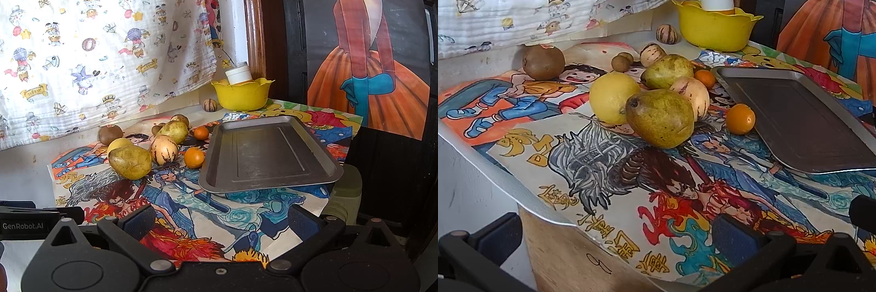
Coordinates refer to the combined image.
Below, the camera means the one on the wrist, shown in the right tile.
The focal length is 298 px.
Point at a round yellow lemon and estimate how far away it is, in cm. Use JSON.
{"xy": [612, 98], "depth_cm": 28.9}
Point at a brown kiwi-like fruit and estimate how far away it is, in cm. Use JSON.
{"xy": [542, 62], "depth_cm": 39.2}
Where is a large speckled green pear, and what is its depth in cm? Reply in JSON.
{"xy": [659, 117], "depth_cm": 25.2}
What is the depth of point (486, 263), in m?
0.07
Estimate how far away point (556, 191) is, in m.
0.20
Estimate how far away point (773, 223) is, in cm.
20.2
